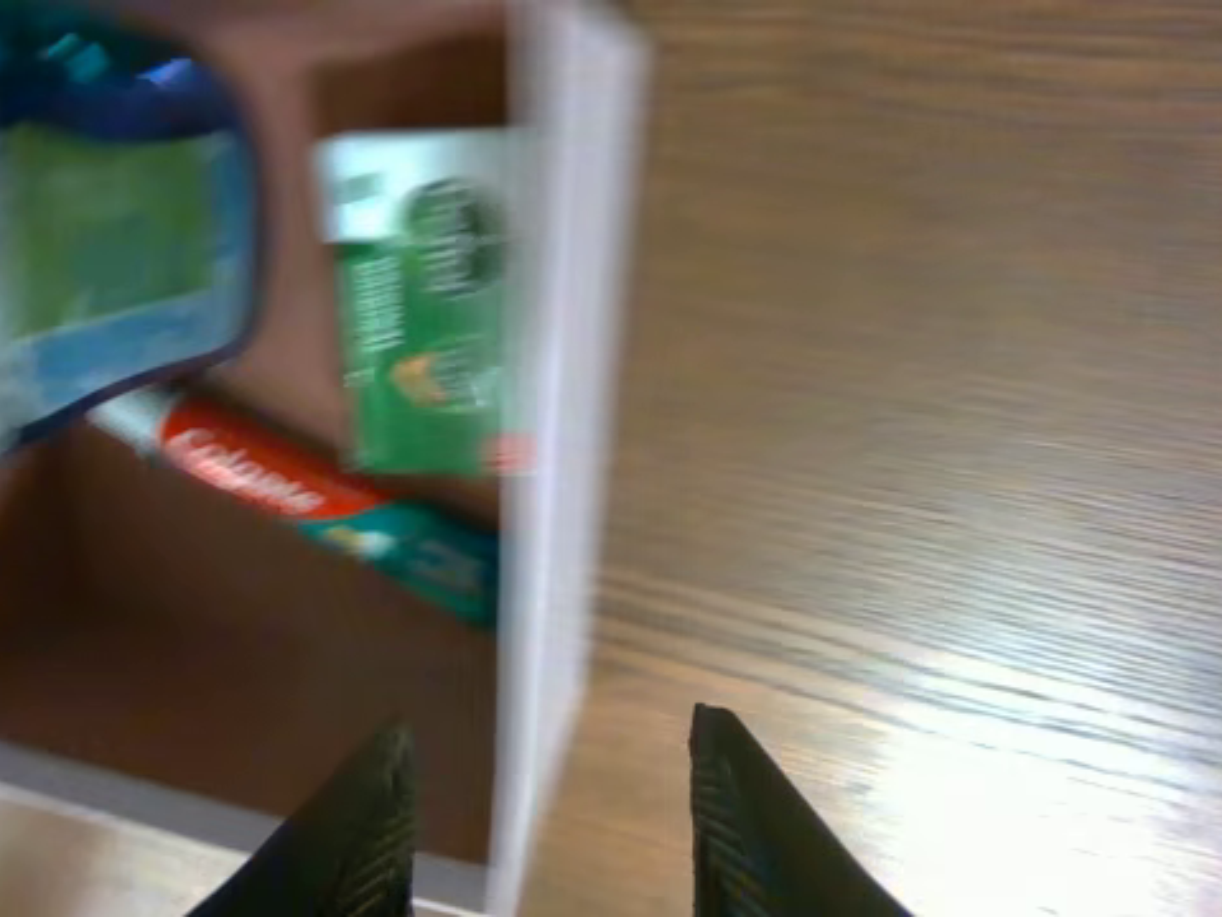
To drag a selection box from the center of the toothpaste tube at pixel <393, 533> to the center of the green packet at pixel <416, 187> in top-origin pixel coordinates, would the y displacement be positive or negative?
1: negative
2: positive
1: negative
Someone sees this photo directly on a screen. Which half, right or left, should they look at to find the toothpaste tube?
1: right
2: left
2: left
